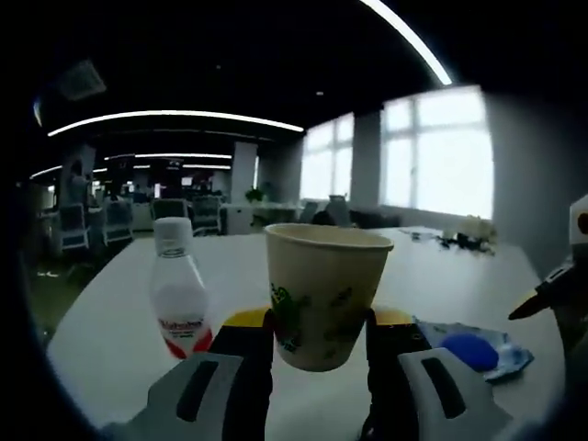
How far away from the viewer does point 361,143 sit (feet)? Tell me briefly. That's 10.3 feet.
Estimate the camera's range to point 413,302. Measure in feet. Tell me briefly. Close to 1.2 feet.
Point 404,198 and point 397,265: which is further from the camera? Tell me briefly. It's point 404,198.
